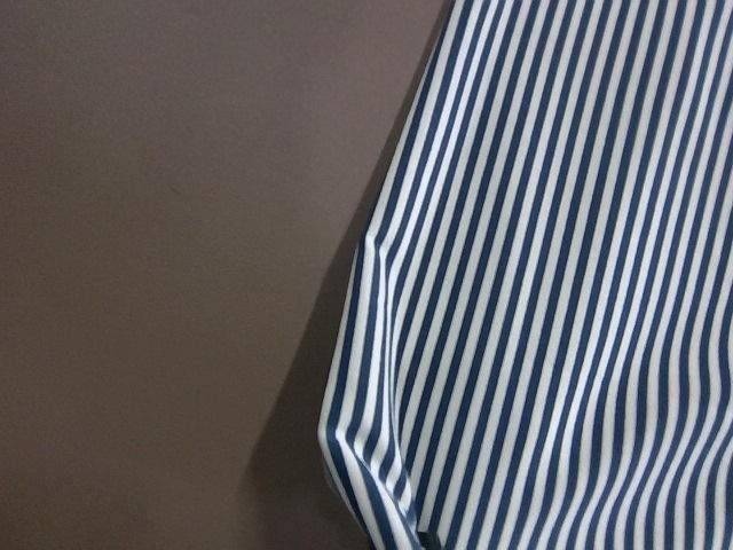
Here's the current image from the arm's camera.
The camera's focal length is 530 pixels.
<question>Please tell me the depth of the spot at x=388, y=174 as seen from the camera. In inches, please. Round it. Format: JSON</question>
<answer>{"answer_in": 7}</answer>
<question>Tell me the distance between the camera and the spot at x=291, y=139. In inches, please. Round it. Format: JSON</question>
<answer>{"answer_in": 7}</answer>
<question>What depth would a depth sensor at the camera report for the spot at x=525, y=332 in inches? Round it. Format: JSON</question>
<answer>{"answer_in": 7}</answer>
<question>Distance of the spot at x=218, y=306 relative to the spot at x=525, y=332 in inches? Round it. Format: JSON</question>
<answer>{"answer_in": 4}</answer>
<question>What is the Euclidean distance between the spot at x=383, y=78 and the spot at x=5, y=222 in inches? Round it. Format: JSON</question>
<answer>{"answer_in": 6}</answer>
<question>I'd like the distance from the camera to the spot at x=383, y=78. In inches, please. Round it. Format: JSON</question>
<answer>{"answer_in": 7}</answer>
